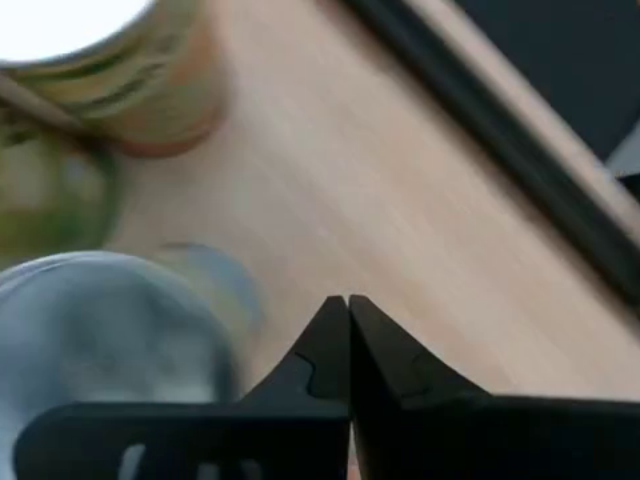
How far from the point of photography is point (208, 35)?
0.138m

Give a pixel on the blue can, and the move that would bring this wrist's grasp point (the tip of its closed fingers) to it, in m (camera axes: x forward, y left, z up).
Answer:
[83, 352], offset (-0.014, 0.059, -0.006)

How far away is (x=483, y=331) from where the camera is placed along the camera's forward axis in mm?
201

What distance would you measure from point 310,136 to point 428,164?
0.055m

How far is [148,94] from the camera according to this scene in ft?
0.393

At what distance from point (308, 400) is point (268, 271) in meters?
0.134

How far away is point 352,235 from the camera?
196mm

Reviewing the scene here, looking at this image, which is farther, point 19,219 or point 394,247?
point 394,247

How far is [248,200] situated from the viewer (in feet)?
0.629

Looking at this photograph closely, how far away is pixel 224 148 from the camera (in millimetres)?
191

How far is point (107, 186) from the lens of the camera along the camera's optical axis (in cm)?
18.3

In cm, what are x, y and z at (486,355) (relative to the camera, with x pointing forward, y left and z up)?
(20.1, -7.5, -5.3)

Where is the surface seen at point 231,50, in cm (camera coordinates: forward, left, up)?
(19.2, 4.0, 8.4)

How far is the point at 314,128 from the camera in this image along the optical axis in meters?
0.195

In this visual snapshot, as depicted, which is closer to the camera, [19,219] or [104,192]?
[19,219]

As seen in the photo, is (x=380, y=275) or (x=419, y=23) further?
(x=419, y=23)

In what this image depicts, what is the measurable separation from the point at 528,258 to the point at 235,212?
0.135m
